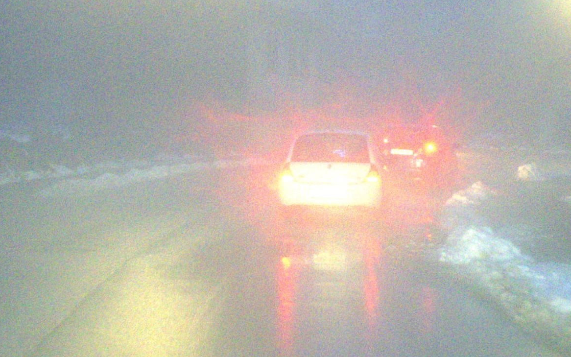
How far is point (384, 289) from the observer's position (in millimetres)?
24332

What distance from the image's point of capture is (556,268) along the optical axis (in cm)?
1664

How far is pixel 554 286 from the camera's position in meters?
14.8

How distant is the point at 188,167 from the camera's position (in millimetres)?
2181

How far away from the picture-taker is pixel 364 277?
24377 mm

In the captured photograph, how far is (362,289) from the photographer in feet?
79.9
